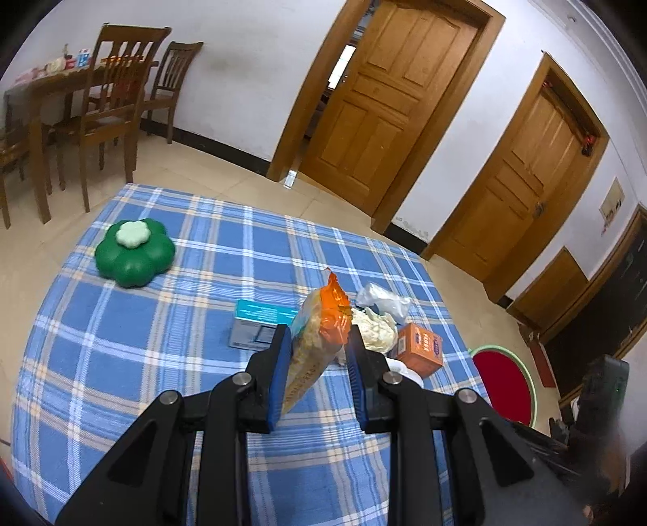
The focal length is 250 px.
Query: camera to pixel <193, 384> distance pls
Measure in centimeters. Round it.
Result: 17 centimetres
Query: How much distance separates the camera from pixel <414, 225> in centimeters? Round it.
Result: 174 centimetres
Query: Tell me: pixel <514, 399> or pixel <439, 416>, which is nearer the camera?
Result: pixel <439, 416>
